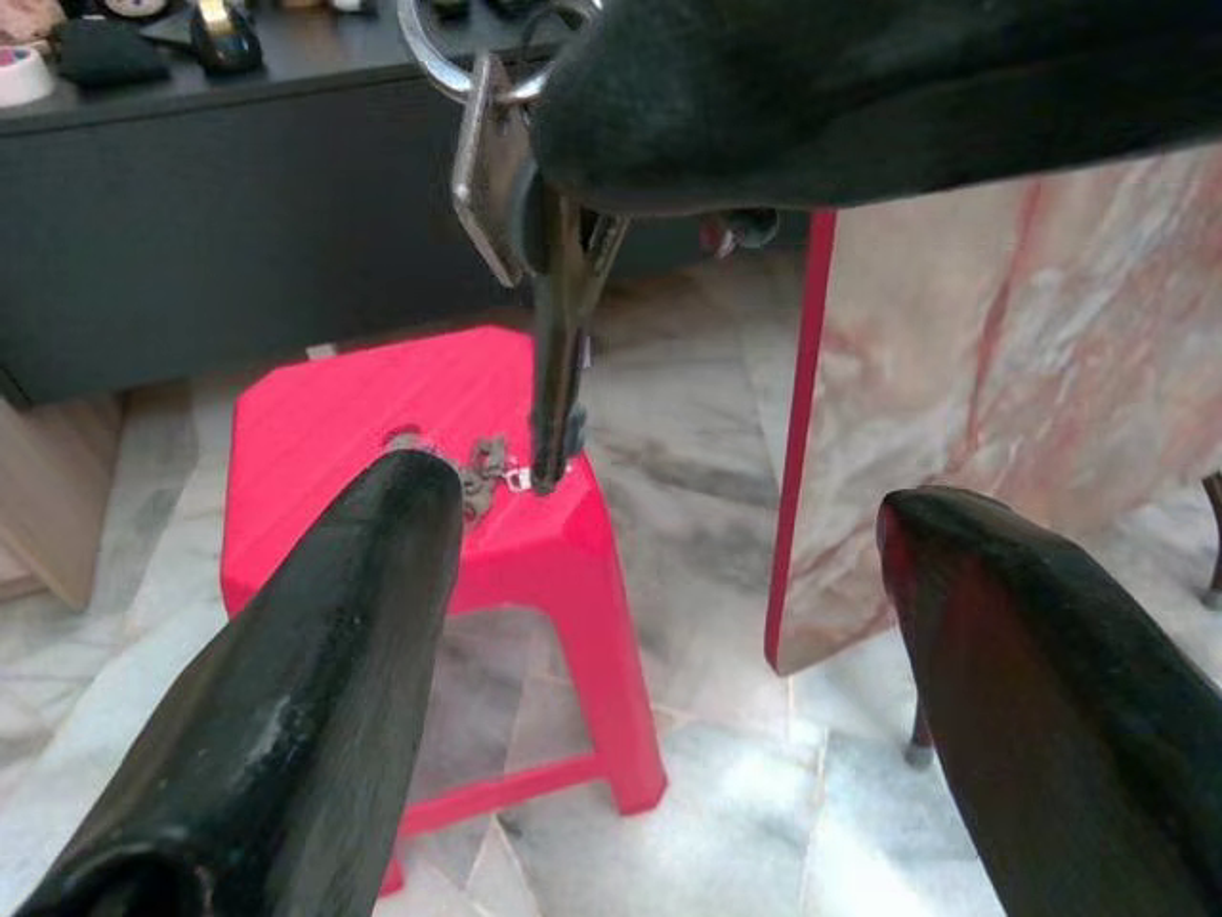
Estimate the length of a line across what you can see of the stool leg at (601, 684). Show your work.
Real size ~ 5.6 cm
Edges: (577, 690), (642, 674)
Apparent size = sqrt((642 - 577)**2 + (690 - 674)**2) = 67 px
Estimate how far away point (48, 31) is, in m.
0.924
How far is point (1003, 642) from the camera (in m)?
0.074
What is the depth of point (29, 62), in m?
0.856
